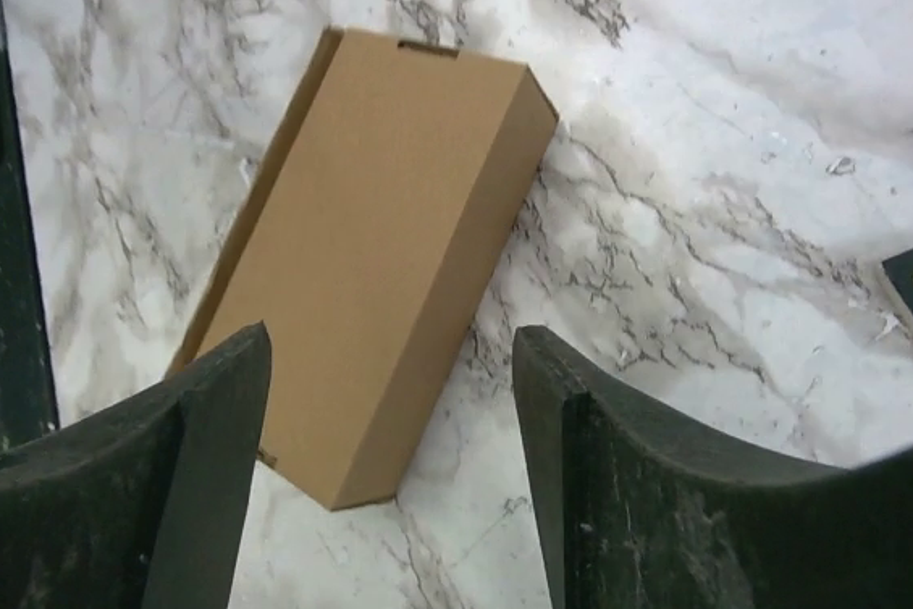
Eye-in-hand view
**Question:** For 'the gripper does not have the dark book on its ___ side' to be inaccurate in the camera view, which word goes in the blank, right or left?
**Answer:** Right

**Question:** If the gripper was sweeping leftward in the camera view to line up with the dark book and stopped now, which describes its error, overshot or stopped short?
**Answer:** Overshot

